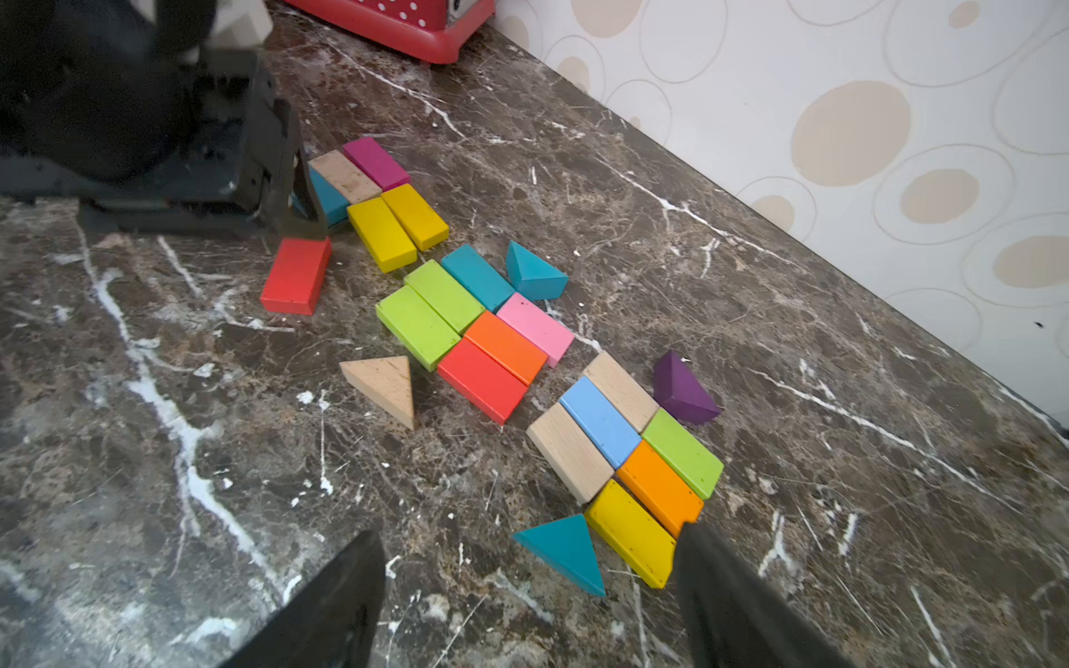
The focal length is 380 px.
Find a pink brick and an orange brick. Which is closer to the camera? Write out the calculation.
Pink brick: at (521, 314), depth ≈ 29.9 cm
Orange brick: at (647, 474), depth ≈ 26.1 cm
Compare the depths: 26.1 < 29.9
Closer: orange brick
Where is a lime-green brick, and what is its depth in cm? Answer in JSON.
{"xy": [666, 435], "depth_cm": 27.9}
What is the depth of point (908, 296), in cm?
46.9
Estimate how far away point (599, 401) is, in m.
0.278
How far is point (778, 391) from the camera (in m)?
0.346
